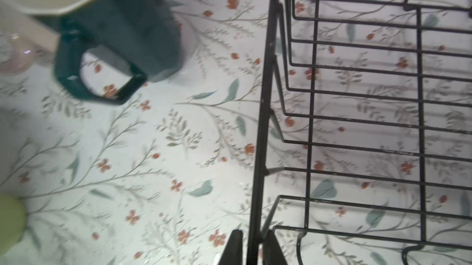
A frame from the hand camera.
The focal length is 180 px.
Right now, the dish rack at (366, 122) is 17.9 cm from the gripper tips.
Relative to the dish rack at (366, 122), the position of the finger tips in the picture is lower.
